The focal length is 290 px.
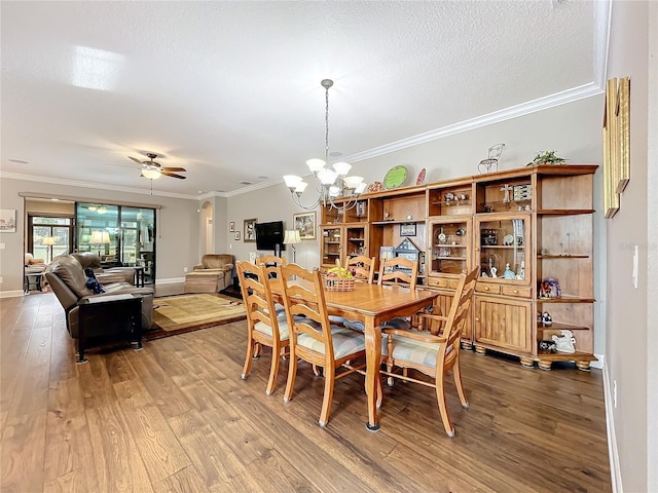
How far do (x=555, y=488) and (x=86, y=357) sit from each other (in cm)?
393

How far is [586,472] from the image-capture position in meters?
1.50

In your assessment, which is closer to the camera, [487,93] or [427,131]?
[487,93]

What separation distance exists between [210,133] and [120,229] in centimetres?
575

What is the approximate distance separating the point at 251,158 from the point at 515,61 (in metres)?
4.07

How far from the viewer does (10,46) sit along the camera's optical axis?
2.23 m

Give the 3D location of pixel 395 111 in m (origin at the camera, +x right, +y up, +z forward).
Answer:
(0.77, 1.57, 3.33)

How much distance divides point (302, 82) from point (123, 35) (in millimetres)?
1408

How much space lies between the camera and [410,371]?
2.69 m

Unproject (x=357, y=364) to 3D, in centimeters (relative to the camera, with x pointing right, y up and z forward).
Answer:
(27, -114, 277)

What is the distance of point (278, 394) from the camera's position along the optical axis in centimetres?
227

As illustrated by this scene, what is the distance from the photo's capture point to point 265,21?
77.7 inches

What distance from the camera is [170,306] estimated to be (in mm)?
5199

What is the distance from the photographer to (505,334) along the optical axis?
296 centimetres

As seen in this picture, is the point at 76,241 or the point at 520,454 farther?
the point at 76,241

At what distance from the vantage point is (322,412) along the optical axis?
1891 mm

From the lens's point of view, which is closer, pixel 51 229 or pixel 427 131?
pixel 427 131

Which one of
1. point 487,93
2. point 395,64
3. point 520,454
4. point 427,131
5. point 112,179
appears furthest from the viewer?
point 112,179

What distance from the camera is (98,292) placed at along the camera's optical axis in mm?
3826

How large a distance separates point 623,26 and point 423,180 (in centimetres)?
258

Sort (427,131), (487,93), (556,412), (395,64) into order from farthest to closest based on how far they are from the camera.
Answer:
(427,131) → (487,93) → (395,64) → (556,412)

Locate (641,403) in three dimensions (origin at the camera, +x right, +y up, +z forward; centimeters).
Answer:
(88, -44, 80)

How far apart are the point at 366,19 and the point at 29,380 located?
3.95 metres
